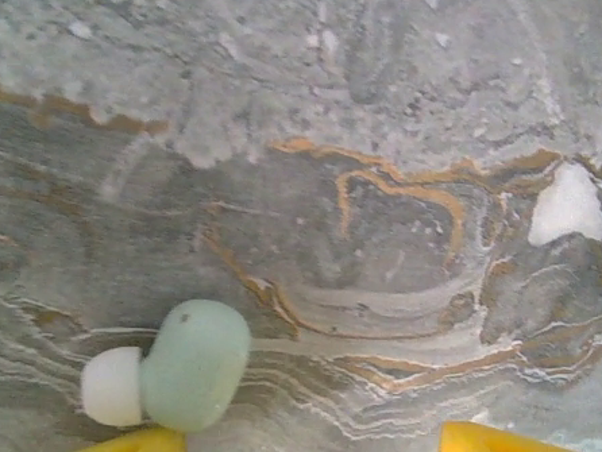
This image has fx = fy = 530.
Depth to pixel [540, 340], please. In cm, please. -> 11.9
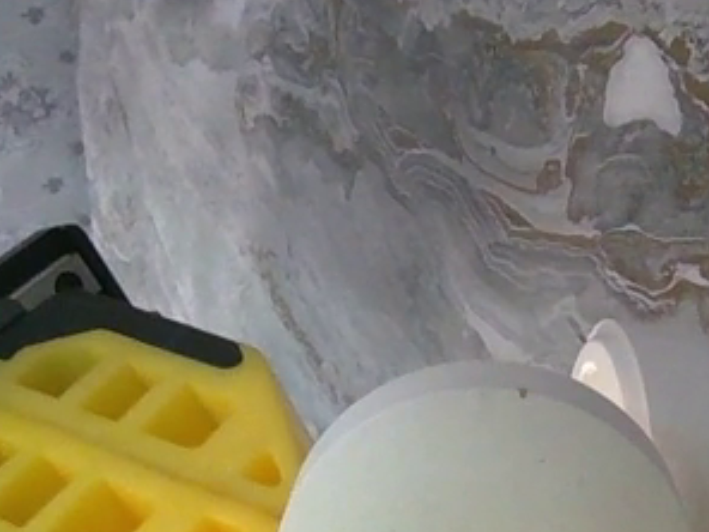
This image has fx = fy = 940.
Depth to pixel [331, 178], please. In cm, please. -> 30.9
